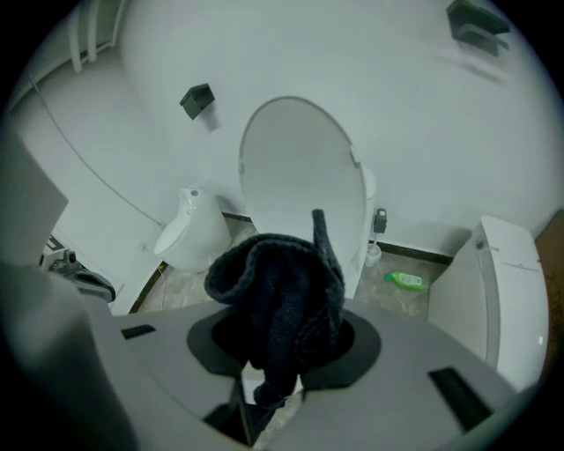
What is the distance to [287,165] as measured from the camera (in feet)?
0.938

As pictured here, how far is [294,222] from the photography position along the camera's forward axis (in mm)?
373

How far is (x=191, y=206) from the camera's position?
0.829 meters

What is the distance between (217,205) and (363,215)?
1076 millimetres

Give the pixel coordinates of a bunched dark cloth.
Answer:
(283, 299)

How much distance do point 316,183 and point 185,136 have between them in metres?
1.129

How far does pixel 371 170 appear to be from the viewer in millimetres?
457

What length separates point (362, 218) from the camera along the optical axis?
24.0 centimetres

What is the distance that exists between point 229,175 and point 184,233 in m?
0.530

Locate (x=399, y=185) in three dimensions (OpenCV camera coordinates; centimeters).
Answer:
(47.2, -17.1, 43.2)

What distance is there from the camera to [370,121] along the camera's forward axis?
0.331 m

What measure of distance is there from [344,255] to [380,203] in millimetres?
414

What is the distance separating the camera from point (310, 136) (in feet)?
0.688

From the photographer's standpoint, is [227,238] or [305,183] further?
[227,238]

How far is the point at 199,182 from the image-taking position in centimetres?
115.0

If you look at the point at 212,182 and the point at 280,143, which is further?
the point at 212,182

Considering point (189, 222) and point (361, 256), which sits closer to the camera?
point (361, 256)

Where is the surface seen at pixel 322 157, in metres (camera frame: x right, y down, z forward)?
(0.072, -0.130, 0.227)
